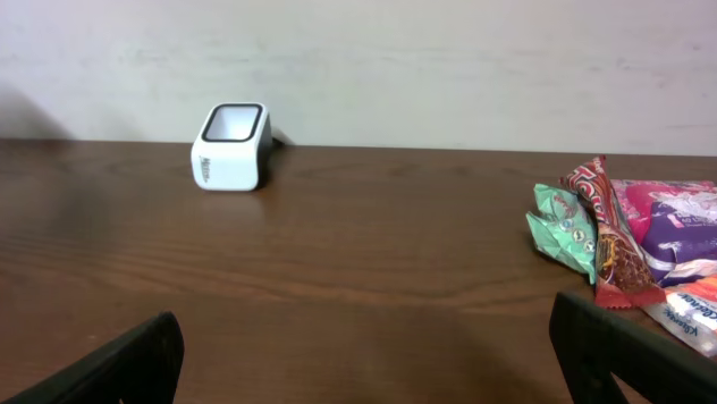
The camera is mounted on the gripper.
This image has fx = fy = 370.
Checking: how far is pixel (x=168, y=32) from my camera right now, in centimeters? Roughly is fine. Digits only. 53
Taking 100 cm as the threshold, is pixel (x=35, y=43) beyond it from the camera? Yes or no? no
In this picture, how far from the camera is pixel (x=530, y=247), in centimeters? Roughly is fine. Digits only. 39
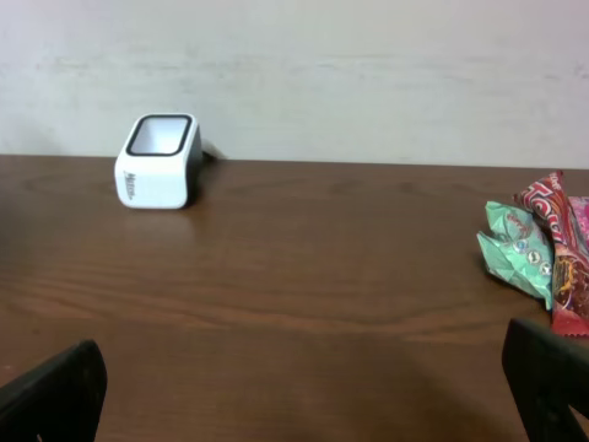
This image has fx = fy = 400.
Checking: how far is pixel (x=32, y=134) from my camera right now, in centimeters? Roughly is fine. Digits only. 62
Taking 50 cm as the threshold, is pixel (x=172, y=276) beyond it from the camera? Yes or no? no
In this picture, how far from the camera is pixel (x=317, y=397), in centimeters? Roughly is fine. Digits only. 27
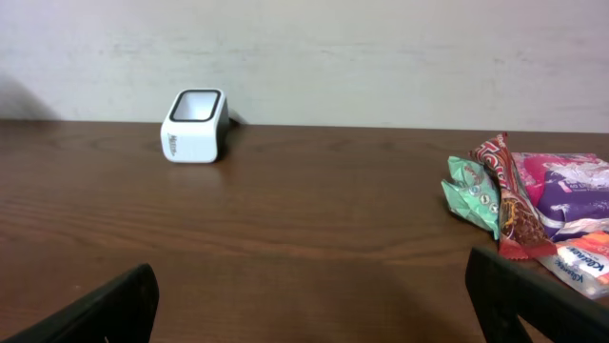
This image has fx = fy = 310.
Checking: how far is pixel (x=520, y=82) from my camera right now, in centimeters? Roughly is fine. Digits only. 53
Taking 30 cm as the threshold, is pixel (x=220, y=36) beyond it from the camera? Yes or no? yes
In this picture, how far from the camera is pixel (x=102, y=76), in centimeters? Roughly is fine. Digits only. 59
